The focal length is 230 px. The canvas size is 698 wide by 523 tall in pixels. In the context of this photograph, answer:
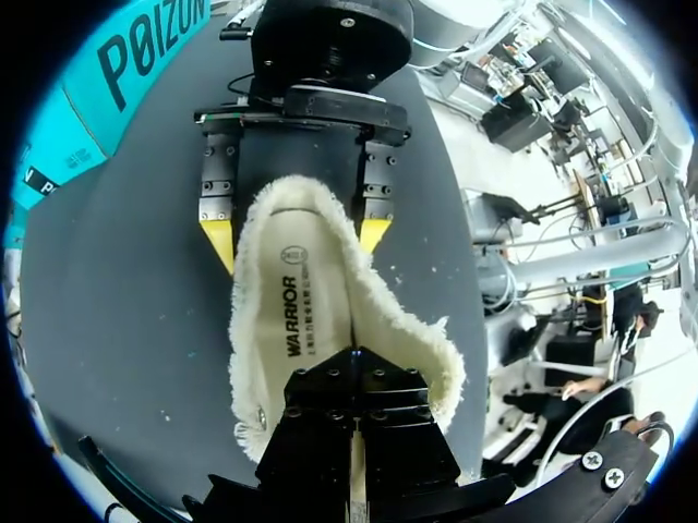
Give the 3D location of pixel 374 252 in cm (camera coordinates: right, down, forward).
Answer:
(1.2, -1.5, 18.9)

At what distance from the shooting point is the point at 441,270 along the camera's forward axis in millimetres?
209

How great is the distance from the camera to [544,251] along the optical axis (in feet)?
5.255

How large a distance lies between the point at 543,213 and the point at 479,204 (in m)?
0.471

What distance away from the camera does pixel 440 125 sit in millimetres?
1356

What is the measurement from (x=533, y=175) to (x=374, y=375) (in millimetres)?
2855

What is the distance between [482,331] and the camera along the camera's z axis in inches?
8.61

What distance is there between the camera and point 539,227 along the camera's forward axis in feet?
5.558

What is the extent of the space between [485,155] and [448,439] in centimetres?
198.4

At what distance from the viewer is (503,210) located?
843 mm

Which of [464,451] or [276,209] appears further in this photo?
[464,451]

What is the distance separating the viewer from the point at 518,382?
4.344ft

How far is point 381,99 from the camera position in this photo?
10.9 cm

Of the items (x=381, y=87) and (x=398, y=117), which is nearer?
(x=398, y=117)

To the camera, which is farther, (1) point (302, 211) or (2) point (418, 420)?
(1) point (302, 211)

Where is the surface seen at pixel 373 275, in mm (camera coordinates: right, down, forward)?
(7, 3, 123)

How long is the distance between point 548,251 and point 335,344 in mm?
2333

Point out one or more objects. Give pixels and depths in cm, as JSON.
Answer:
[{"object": "printed insole", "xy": [297, 311], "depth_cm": 13.9}]
